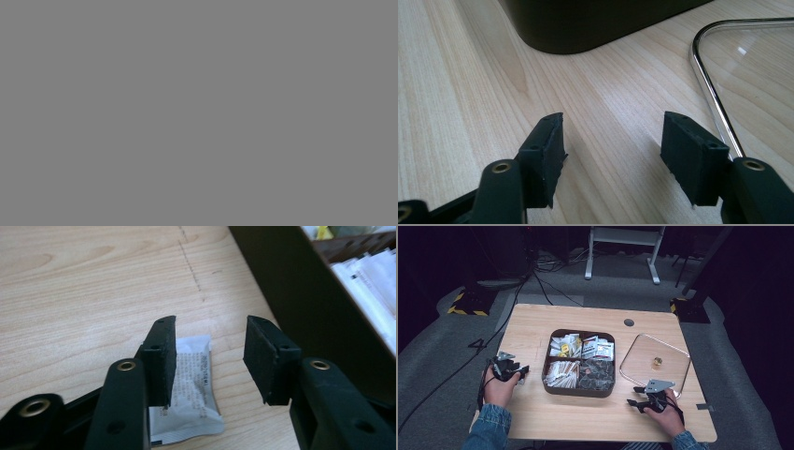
The 3D distance between the surface at (42,365) and the small white sachet at (194,389) comes to 4.0 in.
The estimated depth of the small white sachet at (194,389) from the camera is 5.2 in.
The estimated depth of the surface at (42,365) from the camera is 5.2 in.
The segment joining the surface at (165,352) and the surface at (381,278) has a length of 6.8 in.
The surface at (165,352) sits 3.2 in from the camera.
The real-world distance between the surface at (59,358) and the surface at (321,240) is approximately 7.8 in.
